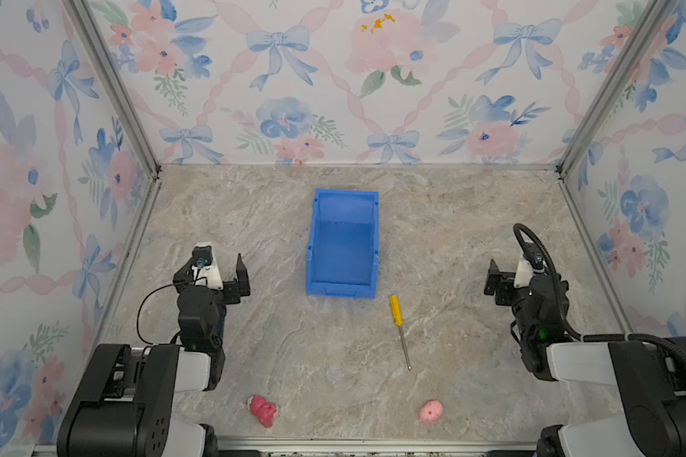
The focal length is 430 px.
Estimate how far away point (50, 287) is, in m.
0.826
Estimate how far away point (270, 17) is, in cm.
92.9
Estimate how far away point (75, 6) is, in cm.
87.1
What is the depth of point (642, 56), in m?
0.955
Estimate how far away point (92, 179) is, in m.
0.969
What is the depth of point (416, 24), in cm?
94.5
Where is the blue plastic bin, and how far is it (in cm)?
(344, 243), 107.2 cm
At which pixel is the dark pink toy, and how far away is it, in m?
(266, 412), 0.790 m
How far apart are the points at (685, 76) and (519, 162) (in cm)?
45.2
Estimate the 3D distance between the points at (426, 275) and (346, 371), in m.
0.296
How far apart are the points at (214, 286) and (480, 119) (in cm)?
79.9
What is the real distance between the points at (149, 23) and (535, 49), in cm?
86.4
